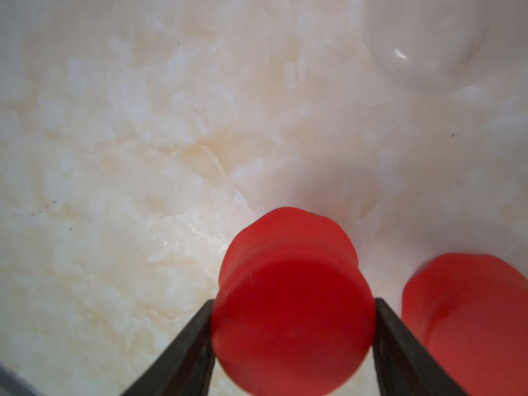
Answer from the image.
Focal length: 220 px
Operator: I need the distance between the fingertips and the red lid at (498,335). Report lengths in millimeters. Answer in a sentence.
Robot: The Euclidean distance from the gripper fingertips to the red lid at (498,335) is 94 mm.
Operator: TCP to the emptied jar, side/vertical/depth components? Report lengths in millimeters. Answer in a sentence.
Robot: The move that takes the tool tip to the emptied jar, in its own frame, is 77 mm right, 100 mm up and 77 mm forward.
